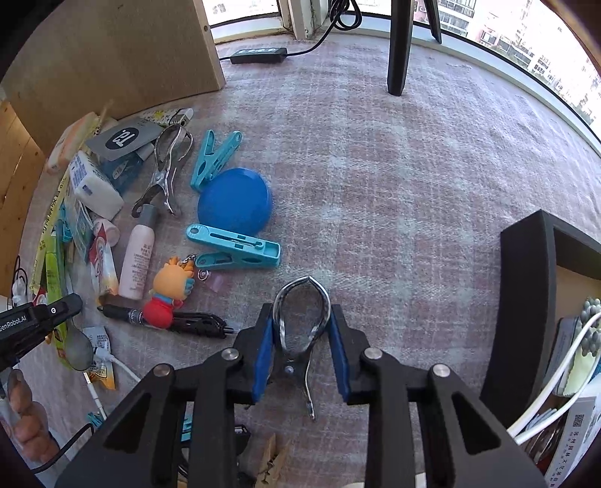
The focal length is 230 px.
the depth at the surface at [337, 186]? 14.2 centimetres.
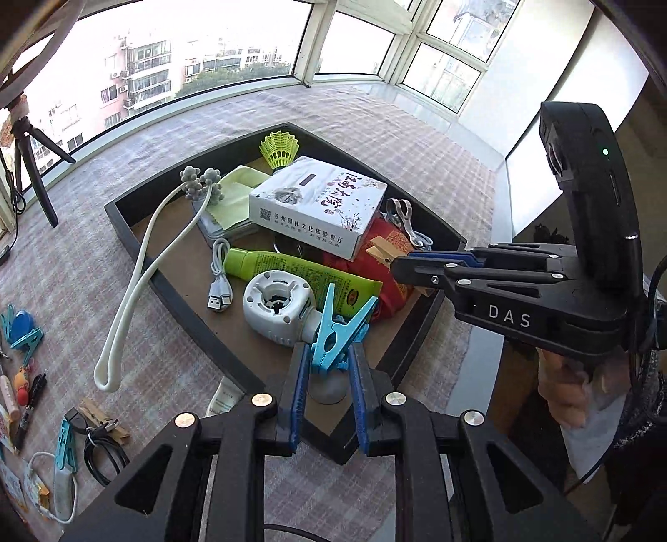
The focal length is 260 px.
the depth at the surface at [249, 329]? 22.6 centimetres.
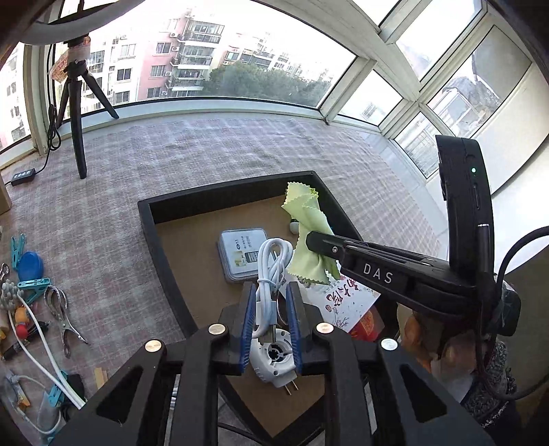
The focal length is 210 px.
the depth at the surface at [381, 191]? 61.4 centimetres.
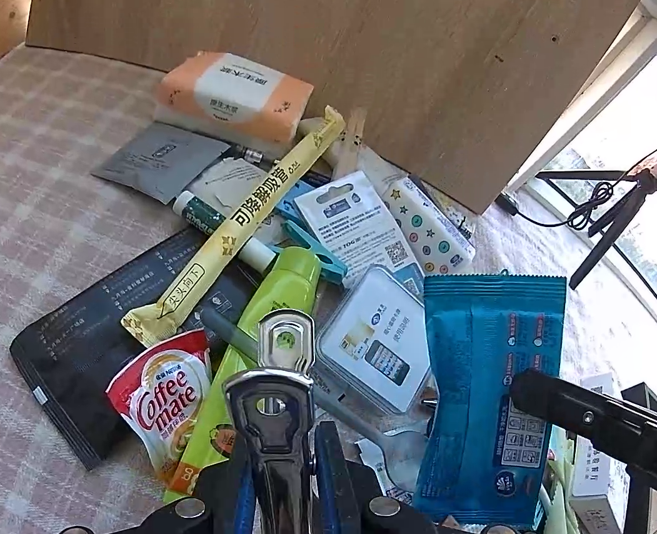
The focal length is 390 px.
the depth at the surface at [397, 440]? 20.7 centimetres.
